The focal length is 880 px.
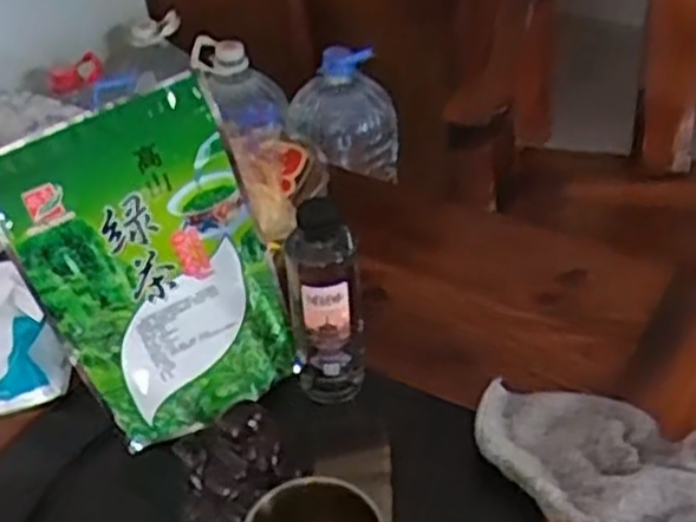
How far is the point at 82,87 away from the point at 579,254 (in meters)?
1.24

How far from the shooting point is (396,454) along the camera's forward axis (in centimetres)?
65.3

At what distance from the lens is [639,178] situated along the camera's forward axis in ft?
4.46

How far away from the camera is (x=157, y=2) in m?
1.88

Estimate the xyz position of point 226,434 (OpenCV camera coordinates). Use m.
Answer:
(-0.082, 0.116, 0.592)

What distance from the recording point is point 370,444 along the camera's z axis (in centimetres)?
66.0

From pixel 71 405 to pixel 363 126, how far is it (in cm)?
113.0

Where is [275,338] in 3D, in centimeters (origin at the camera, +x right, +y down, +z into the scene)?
(-5.9, 6.3, 72.3)

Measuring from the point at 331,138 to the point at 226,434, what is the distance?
49.17 inches

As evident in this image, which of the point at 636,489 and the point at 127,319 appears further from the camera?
the point at 127,319

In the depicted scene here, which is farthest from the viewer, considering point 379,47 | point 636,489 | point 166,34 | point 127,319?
point 166,34

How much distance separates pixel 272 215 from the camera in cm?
74.0

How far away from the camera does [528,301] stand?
77.2 centimetres

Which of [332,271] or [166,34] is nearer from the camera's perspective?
[332,271]

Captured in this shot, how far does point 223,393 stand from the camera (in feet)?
2.25

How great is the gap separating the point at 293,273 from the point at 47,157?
0.19 m

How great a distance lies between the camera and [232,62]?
1734mm

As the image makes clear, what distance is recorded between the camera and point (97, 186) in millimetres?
635

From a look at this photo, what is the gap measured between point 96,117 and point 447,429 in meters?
0.35

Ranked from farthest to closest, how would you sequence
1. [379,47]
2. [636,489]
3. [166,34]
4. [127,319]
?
[166,34], [379,47], [127,319], [636,489]

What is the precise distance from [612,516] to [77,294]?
411 millimetres

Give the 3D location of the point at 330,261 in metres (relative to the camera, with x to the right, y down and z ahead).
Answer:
(-0.013, 0.000, 0.642)

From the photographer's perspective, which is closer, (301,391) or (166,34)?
(301,391)
